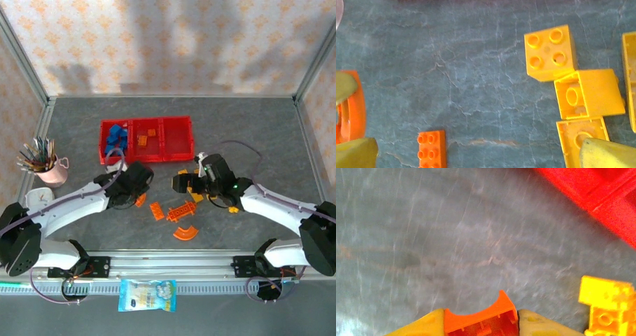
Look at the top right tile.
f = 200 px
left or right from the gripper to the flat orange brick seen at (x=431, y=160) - Left
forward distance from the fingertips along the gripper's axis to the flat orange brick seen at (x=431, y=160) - 8.3 centimetres
